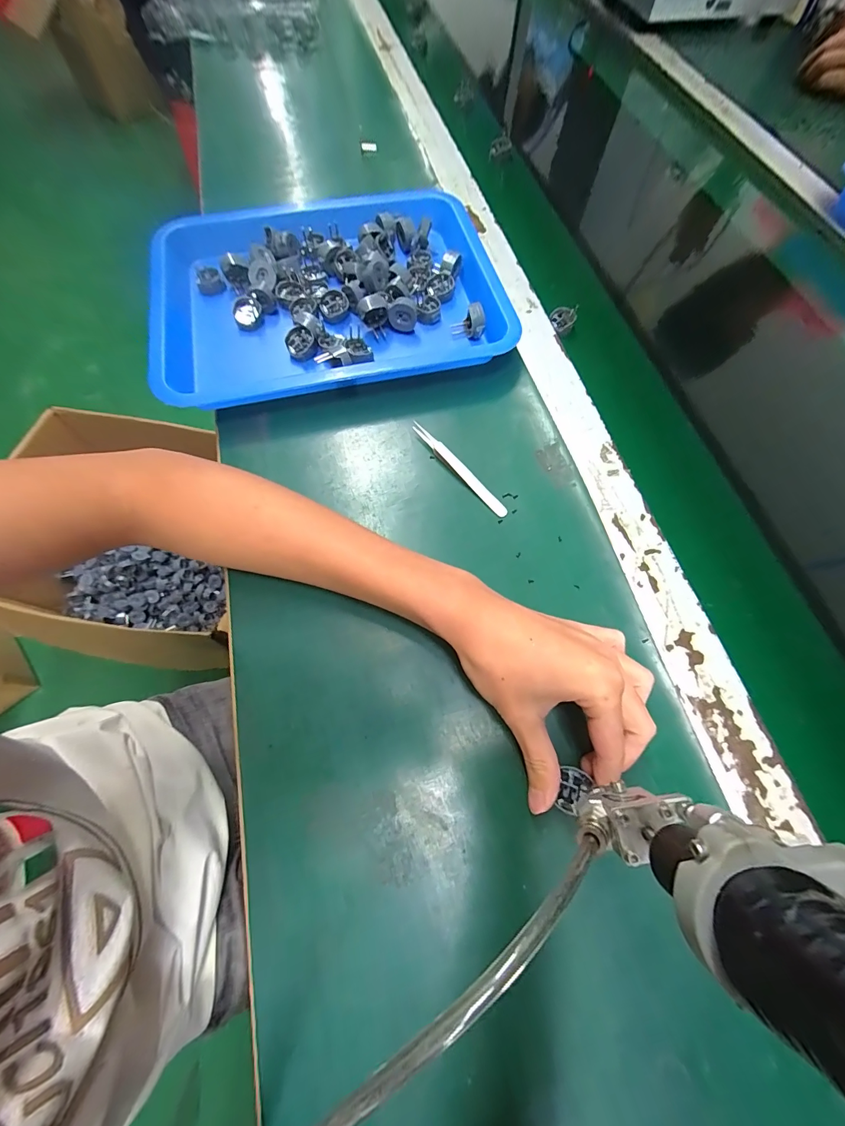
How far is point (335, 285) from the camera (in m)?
0.363
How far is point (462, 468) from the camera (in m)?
0.318
